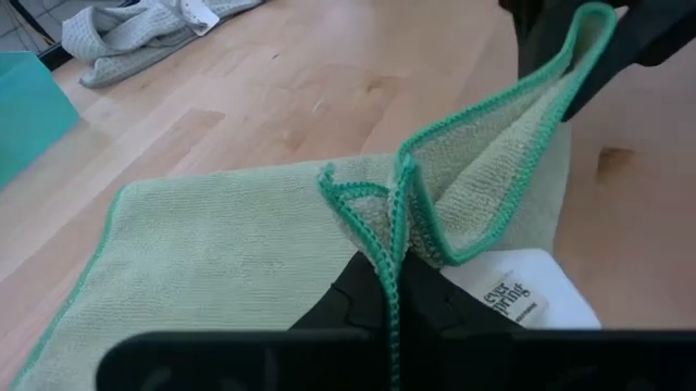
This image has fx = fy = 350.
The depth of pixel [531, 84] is 0.14 m.
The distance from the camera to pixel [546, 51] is 0.15 m.
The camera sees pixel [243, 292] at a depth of 0.20 m.
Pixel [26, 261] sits 0.25 m from the camera.
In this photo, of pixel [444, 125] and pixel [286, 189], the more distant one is pixel [286, 189].
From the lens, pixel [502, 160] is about 0.13 m away.
